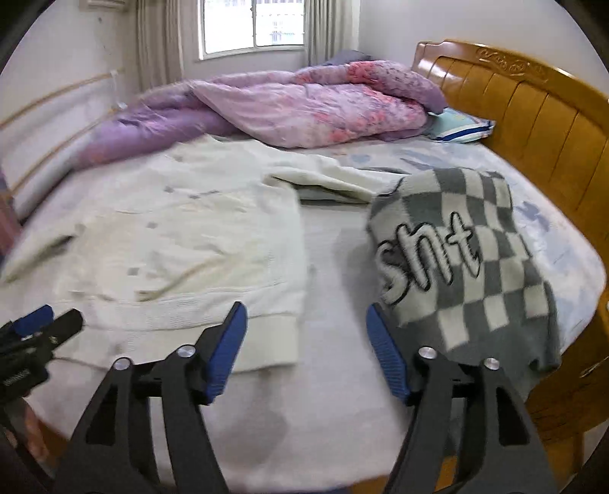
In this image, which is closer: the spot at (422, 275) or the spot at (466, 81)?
In the depth comparison of the spot at (422, 275) and the spot at (466, 81), the closer one is the spot at (422, 275).
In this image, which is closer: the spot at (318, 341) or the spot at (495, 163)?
In the depth comparison of the spot at (318, 341) and the spot at (495, 163), the closer one is the spot at (318, 341).
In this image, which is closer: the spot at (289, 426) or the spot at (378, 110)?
In the depth comparison of the spot at (289, 426) and the spot at (378, 110), the closer one is the spot at (289, 426).
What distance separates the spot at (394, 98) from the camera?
The spot at (394, 98) appears at a camera distance of 0.712m.
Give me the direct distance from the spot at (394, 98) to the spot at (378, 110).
The direct distance between the spot at (394, 98) and the spot at (378, 110) works out to 0.134m.
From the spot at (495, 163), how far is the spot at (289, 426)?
The Euclidean distance from the spot at (495, 163) to the spot at (289, 426) measures 1.118m.
